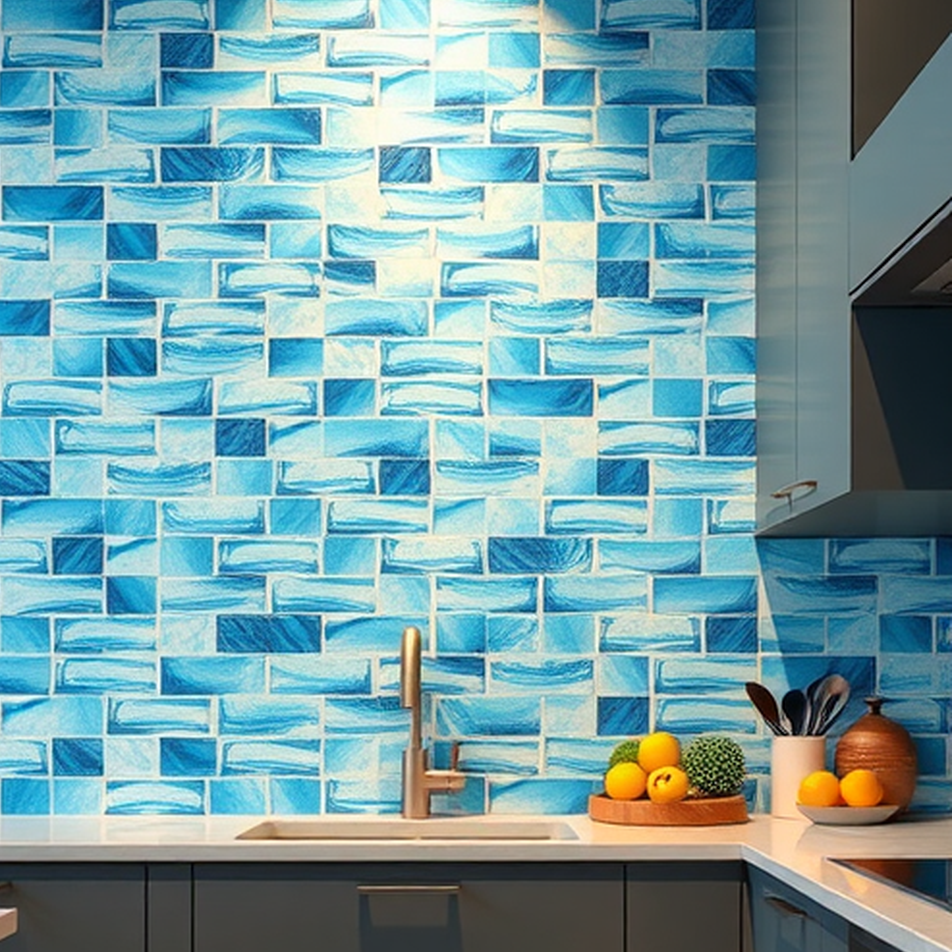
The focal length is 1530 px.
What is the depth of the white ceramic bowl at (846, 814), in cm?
264.5
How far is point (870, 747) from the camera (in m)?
2.797
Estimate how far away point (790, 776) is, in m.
2.828
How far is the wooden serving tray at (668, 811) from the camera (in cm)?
269.5
